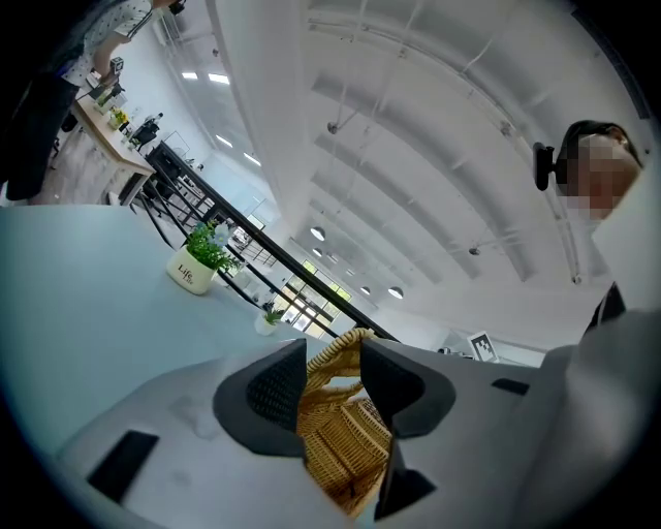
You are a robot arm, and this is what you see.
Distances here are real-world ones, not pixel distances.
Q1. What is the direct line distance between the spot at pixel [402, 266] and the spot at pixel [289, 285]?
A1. 17.3 feet

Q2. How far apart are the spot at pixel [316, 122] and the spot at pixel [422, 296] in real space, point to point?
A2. 20.8 feet

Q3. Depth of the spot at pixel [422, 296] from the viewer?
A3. 17.6 feet

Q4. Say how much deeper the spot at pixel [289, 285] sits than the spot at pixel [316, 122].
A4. 15.9 feet

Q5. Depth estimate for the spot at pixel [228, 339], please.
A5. 0.9 feet

